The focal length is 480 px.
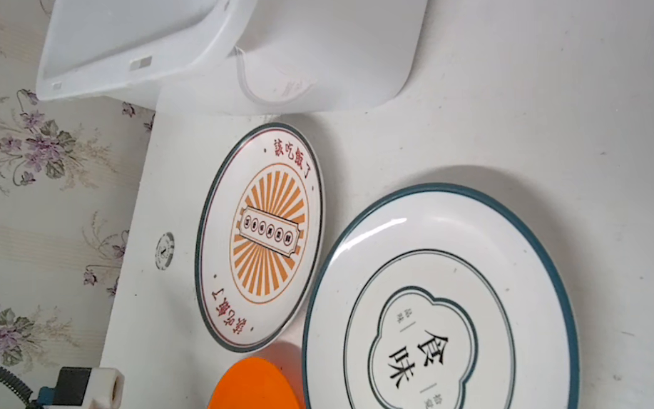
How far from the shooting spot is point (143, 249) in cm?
60.1

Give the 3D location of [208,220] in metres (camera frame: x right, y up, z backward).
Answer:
(-0.113, -0.016, -0.466)

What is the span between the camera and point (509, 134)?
26.7 centimetres

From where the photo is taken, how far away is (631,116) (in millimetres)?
223

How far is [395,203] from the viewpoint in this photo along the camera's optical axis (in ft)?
0.969

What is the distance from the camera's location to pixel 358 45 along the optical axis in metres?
0.287

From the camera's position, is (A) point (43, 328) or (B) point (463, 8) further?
(A) point (43, 328)

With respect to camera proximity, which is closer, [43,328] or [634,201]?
[634,201]

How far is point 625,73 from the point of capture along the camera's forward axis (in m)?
0.229

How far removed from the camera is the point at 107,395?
1.266ft

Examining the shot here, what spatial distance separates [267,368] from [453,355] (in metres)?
0.154

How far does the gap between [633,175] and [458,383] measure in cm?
12.7

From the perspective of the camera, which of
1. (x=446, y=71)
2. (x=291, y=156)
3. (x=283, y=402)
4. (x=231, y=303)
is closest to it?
(x=446, y=71)

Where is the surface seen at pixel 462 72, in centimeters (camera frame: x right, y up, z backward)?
(8.5, 7.5, -30.1)

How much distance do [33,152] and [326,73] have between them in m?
0.504

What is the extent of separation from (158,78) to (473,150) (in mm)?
182

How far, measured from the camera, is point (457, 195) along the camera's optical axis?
0.867 feet

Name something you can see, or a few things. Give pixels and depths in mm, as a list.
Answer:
- plastic bin (316, 1): 254 mm
